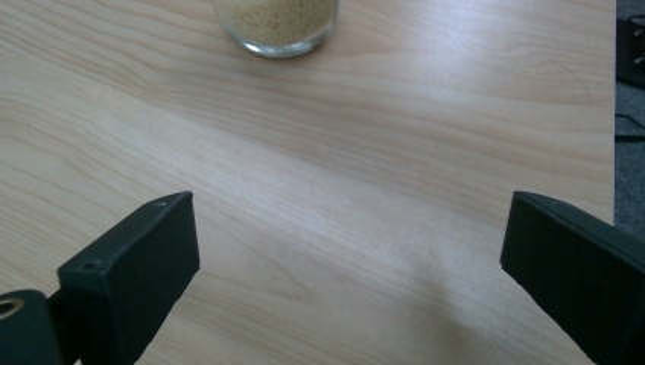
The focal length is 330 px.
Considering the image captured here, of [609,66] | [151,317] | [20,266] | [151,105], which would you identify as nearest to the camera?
[151,317]

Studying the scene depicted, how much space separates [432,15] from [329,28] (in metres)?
0.07

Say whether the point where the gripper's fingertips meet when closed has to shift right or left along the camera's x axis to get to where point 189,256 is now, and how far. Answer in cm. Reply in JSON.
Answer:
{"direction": "left", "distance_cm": 4.3}

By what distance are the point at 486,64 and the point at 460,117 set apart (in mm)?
39

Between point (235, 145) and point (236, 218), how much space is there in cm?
3.3

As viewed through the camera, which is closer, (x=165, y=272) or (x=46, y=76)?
(x=165, y=272)

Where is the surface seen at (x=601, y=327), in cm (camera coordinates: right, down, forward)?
(5.4, 2.8, 6.3)

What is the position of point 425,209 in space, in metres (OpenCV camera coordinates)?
(0.041, 0.010, 0.131)

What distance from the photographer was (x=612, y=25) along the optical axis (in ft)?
0.60

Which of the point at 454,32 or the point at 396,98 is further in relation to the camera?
the point at 454,32

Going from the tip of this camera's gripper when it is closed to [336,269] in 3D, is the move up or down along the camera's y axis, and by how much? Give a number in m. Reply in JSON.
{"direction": "down", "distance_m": 0.023}

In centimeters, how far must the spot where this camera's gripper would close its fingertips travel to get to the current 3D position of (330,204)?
1.9

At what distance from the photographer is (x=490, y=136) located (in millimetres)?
148

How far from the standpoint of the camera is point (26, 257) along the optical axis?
11.8 cm

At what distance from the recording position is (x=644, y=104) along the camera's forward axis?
3.555ft

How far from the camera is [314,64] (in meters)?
0.16

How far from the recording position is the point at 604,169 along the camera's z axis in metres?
0.14

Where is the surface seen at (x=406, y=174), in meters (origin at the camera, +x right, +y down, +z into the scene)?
(0.036, -0.004, 0.138)

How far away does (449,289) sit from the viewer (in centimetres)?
11.8

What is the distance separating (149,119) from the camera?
14.5 cm

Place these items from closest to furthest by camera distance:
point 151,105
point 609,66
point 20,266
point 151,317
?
point 151,317 < point 20,266 < point 151,105 < point 609,66

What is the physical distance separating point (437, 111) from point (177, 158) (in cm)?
11.7

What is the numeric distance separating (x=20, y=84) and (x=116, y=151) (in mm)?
63

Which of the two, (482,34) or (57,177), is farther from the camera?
(482,34)

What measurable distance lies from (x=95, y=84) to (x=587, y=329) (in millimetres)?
196

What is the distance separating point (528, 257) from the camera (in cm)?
7.9

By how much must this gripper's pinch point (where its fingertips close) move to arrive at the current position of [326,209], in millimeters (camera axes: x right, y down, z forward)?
(-7, 2, 17)
